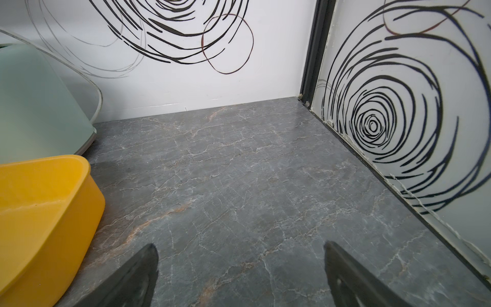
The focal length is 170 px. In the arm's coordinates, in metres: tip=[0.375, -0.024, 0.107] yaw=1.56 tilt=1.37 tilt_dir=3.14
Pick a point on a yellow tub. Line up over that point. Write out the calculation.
Yellow tub: pixel (52, 198)
Spot straight below the gripper: (246, 304)
Gap right in the picture ≈ -0.267 m
Gap up in the picture ≈ 0.106 m
Picture right, in the arm's axes = (cos(yaw), sin(yaw)) = (cos(1.56), sin(1.56)) = (0.011, 1.000)
Picture up, in the arm's axes = (-sin(yaw), cos(yaw)) = (-1.000, 0.011)
Move = gap right × picture right + gap up × picture up = -0.267 × (0.011, 1.000) + 0.106 × (-1.000, 0.011) = (-0.109, -0.266) m
New position = tip + move = (0.375, -0.024) + (-0.109, -0.266) = (0.266, -0.290) m
Distance to move = √((-0.109)² + (-0.266)²) = 0.287 m
Lined up already (within 0.02 m)? 0.287 ≥ 0.02, so no
